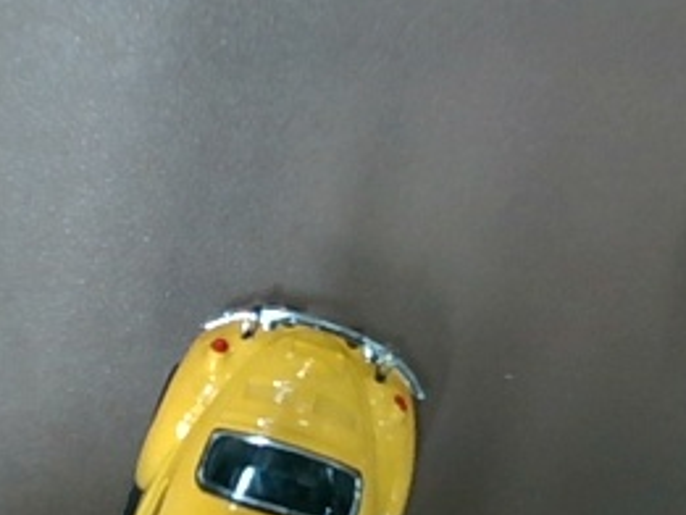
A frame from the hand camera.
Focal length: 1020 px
Q1. In this picture, how far from the camera is the spot at (524, 332)? I need it in centimetres.
A1. Around 17.5 cm.

Q2. Based on this photo, what's the distance between the spot at (201, 319) and the spot at (40, 103)? I need it in centimetres.
A2. Around 4.4 cm.

Q3. At what distance from the camera does the spot at (40, 103) appear? I need it in centimetres.
A3. Around 16.8 cm.

Q4. Quick one: depth of the spot at (611, 279)? I need it in centimetres.
A4. Around 17.5 cm.

Q5. The spot at (161, 261) is how far from the camera? I need it in centimetres.
A5. Around 17.2 cm.

Q6. Looking at this photo, what's the depth of the spot at (116, 90)? I need it in centimetres.
A6. Around 16.9 cm.

